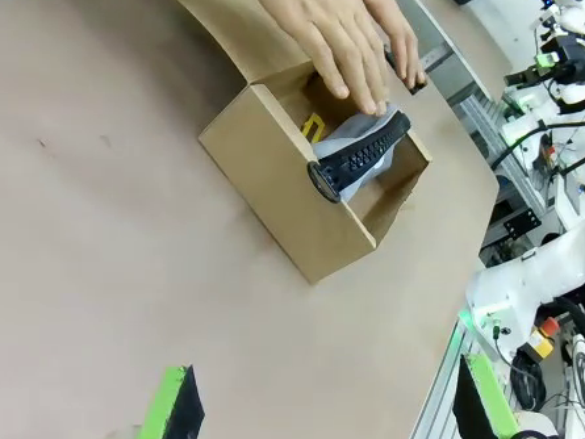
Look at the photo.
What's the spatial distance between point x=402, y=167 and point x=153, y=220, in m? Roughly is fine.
0.35 meters
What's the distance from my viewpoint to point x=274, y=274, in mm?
439 millimeters
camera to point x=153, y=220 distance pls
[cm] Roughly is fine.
38 centimeters
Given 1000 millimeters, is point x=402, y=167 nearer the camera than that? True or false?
true
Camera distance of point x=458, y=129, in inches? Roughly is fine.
38 inches
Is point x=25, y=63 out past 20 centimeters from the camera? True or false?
true
